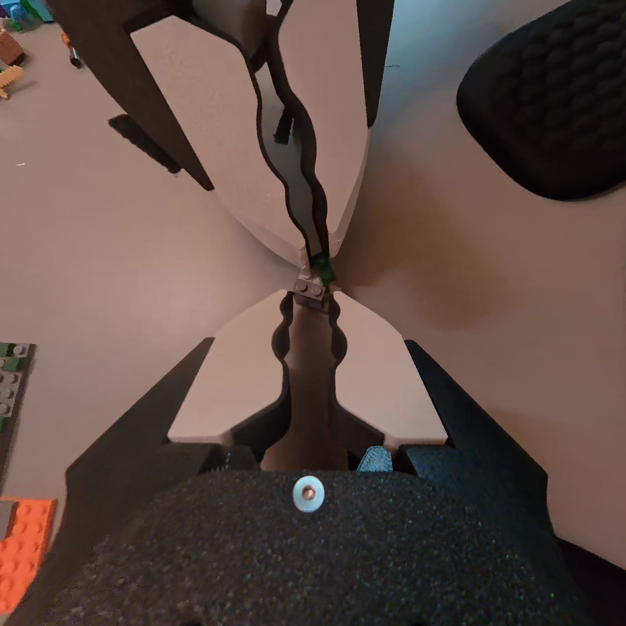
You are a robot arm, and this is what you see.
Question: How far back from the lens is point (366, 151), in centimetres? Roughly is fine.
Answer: The distance between the lens and point (366, 151) is 10 centimetres.

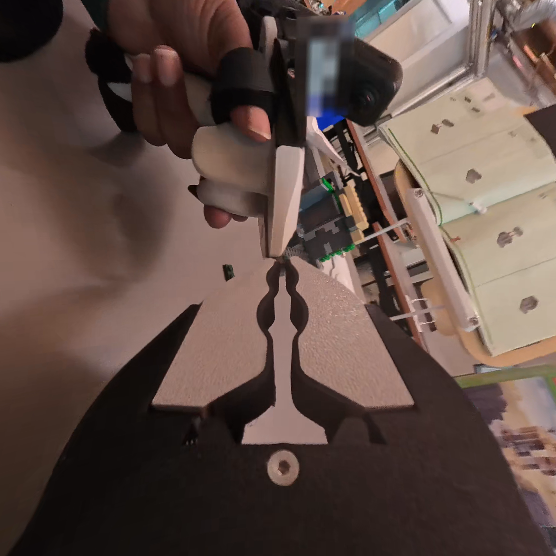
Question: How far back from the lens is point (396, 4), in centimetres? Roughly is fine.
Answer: The distance between the lens and point (396, 4) is 480 centimetres.

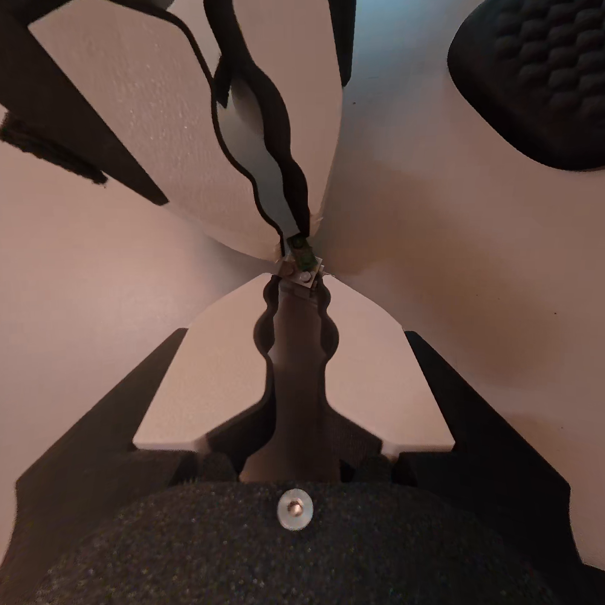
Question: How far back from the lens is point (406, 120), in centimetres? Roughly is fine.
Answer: The distance between the lens and point (406, 120) is 18 centimetres.

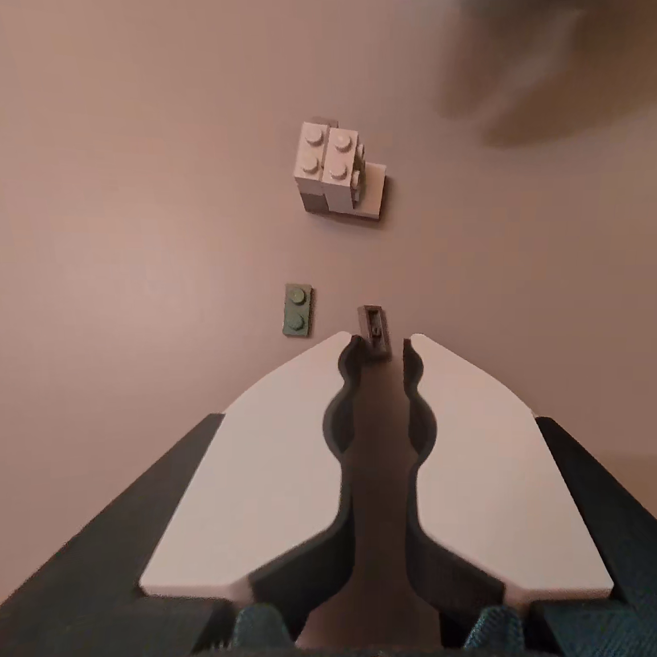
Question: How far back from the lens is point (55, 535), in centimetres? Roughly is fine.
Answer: The distance between the lens and point (55, 535) is 15 centimetres.

